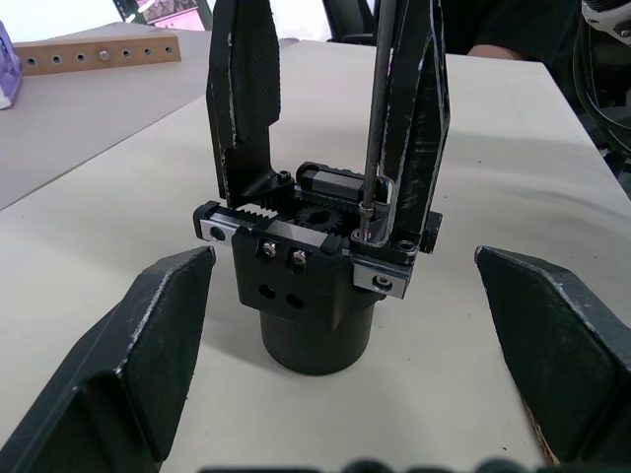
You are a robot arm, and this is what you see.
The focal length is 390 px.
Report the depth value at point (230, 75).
Its depth is about 10.6 centimetres.

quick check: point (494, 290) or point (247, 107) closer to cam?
Point (494, 290) is nearer the lens.

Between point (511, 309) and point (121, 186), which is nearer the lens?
Should be point (511, 309).

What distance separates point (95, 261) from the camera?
I'd say 20.9 centimetres.

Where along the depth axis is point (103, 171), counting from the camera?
29.1 centimetres or so.

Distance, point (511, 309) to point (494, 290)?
Around 0.8 centimetres, point to point.

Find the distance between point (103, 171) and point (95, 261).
Looks like 10.9 centimetres.

